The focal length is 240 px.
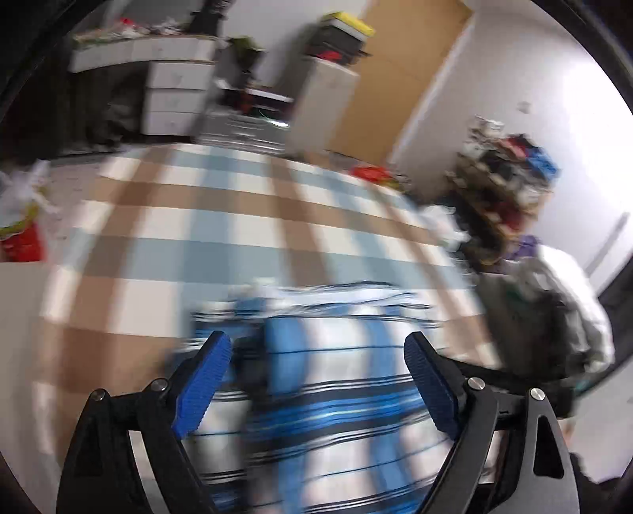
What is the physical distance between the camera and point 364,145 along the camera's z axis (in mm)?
1906

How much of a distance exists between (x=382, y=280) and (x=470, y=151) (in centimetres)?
138.6

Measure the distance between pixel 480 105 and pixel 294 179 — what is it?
181.2 cm

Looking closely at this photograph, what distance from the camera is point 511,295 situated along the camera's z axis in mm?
388

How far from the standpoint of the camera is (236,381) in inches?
6.84

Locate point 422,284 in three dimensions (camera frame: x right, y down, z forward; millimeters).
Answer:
(173, 24, 377)

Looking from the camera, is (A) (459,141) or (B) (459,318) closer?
(B) (459,318)

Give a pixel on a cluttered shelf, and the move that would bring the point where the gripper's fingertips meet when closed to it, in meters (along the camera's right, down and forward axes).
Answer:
[506,178], offset (1.057, -0.548, 0.857)

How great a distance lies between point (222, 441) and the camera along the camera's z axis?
13.7 cm

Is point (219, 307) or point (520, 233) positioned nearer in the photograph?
point (219, 307)

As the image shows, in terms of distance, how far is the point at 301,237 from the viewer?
0.329 m

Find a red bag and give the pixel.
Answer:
(22, 245)

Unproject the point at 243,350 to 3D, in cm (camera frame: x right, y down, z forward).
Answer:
(-6.1, 6.6, 18.6)

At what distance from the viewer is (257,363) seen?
6.91 inches

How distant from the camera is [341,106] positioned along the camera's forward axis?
1.161 m

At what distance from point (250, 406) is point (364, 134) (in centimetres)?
212.7

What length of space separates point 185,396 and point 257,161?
1.471 feet

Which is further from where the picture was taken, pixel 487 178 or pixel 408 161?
pixel 408 161

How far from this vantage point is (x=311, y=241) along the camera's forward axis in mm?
330
